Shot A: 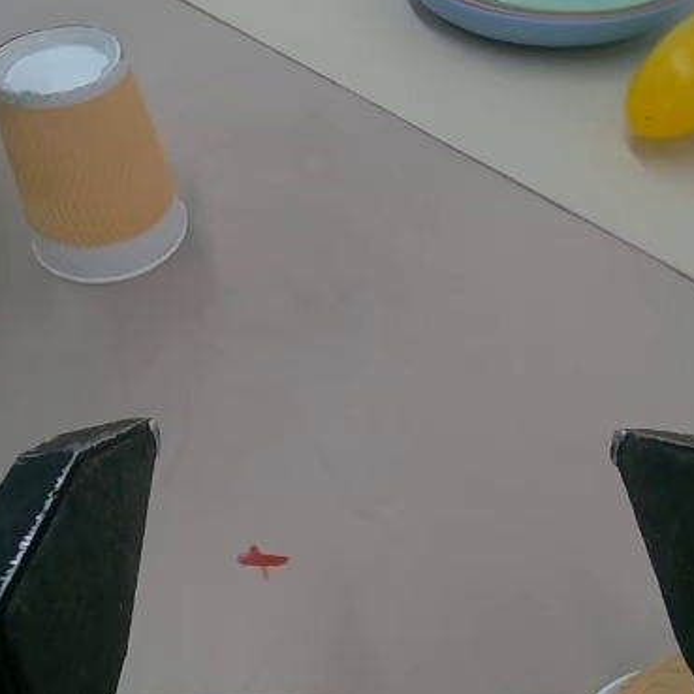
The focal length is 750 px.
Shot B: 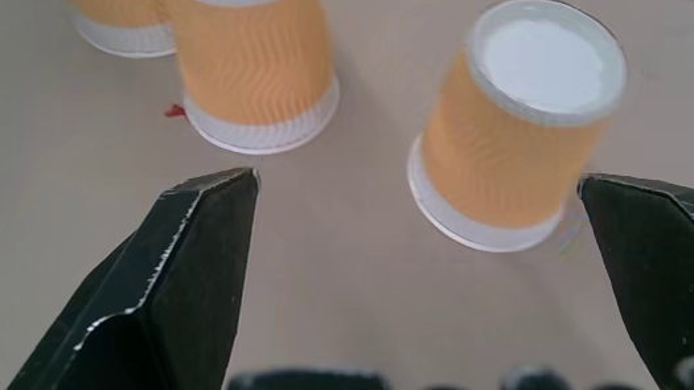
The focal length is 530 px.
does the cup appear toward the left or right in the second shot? right
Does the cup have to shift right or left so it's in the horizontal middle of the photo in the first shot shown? right
